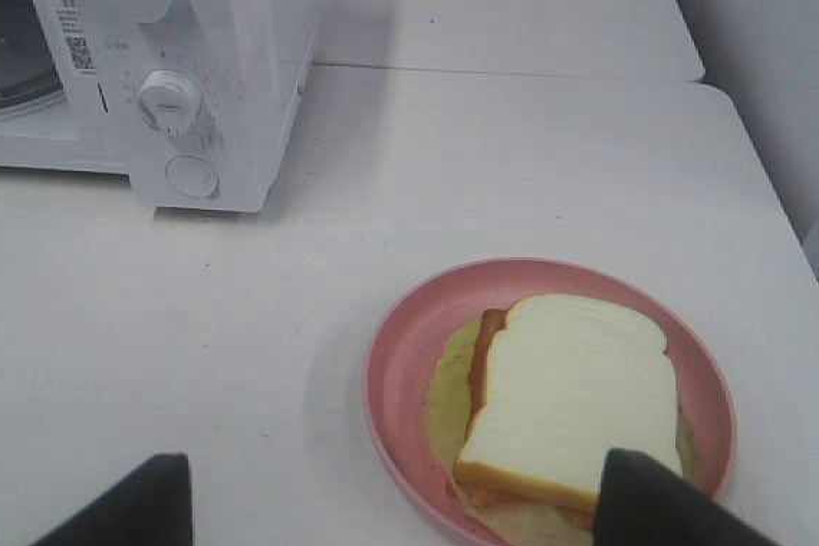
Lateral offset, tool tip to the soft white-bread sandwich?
Right: 10.2 centimeters
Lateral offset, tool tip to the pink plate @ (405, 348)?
Right: 1.3 centimeters
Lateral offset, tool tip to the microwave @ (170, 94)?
Left: 12.9 centimeters
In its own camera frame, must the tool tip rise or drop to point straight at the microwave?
Up
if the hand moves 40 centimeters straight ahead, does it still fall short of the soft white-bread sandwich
No
